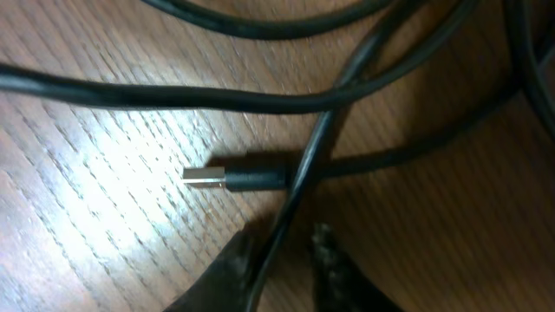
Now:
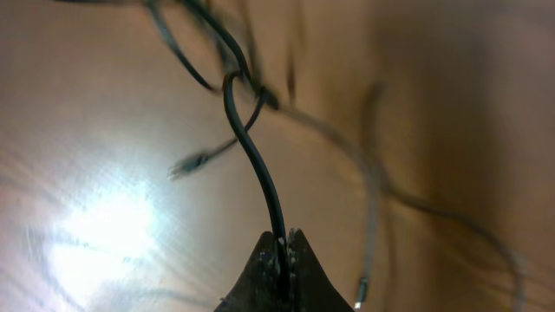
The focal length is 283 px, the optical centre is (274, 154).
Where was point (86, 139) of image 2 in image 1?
[105, 41]
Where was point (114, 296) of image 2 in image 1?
out of view
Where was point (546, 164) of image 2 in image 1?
out of view
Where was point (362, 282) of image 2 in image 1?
out of view
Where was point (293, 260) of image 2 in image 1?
on the gripper
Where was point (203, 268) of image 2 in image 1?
out of view
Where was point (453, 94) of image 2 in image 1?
out of view
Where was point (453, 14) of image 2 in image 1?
out of view
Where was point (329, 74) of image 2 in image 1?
out of view
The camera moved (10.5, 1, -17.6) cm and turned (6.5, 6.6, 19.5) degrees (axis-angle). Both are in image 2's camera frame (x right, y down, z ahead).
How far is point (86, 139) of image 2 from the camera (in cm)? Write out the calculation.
In image 1: (105, 41)
Lens distortion: small
Corrected for the turn = (105, 41) rotated by (-6.5, -6.6, -19.5) degrees = (38, 139)
Disparity in x = 38 − 86 = -48 px
Pixels from centre = 38 − 274 = -236 px
Depth = (focal length × move right − pixels from centre × move ahead) ÷ disparity = (283 × 10.5 − (-236) × (-17.6)) ÷ (-48) = (2971.5 − 4153.6) ÷ (-48) = -1182.1 ÷ (-48) = 24.6 cm
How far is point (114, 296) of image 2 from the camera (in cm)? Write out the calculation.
In image 1: out of view, so can't triangulate
Depth by eye ≈ 26.9 cm
